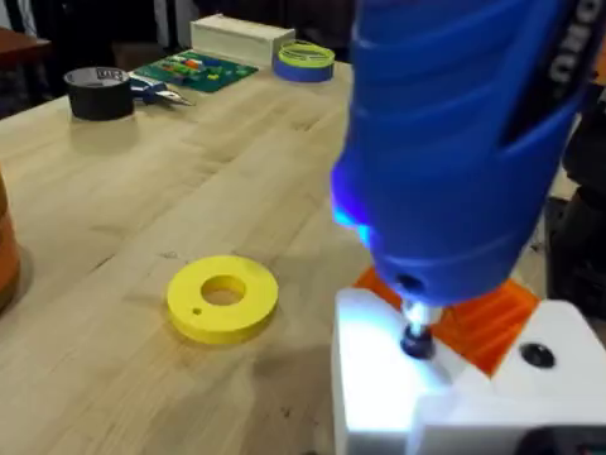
Which is at less depth: the yellow disc at pixel x=222, y=297 or the spot at x=49, y=144?
[a] the spot at x=49, y=144
[b] the yellow disc at pixel x=222, y=297
b
Please tell me the depth of the spot at x=253, y=315 as seen from the camera.
[a] 179.6 cm
[b] 35.6 cm
[c] 104.7 cm
[d] 61.1 cm
b
what depth is the spot at x=202, y=382 at
[a] 18.8 cm
[b] 32.2 cm
[c] 55.2 cm
b
Can you tell how far the spot at x=140, y=425 is from the camera?
[a] 18.7 cm
[b] 29.4 cm
[c] 11.9 cm
b
Please tell me the depth of the spot at x=25, y=244 as seen from the camera.
[a] 42.7 cm
[b] 153.9 cm
[c] 100.4 cm
[d] 65.5 cm
a
Of the spot at x=293, y=180 and the spot at x=188, y=394, which has the smaller depth?
[a] the spot at x=188, y=394
[b] the spot at x=293, y=180
a
